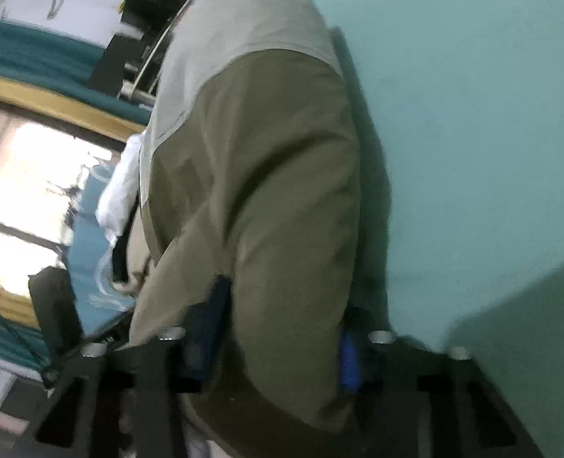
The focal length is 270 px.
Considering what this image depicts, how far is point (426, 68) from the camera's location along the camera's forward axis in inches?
4.54

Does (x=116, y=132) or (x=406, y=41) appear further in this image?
(x=116, y=132)

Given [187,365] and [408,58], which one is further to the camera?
[408,58]

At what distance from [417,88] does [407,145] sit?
3.7 cm

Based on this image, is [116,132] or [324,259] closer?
[324,259]

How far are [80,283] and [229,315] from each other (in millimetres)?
1241

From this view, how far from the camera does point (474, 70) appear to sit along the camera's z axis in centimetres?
9.1

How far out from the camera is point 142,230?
40.3 cm

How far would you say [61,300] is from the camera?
0.684 feet

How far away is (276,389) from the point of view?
0.276 feet

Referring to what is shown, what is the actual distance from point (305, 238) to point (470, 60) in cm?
12.7

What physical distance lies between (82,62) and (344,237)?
223.2cm

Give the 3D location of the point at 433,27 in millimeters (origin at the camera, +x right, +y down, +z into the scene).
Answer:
(97, -126, 112)

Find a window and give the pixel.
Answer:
(10, 190)

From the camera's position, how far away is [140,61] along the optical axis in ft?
4.62

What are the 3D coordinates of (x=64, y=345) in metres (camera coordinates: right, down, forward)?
(-0.229, 0.128, 0.193)

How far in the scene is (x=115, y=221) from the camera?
42.0 cm

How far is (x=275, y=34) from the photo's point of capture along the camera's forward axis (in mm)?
115
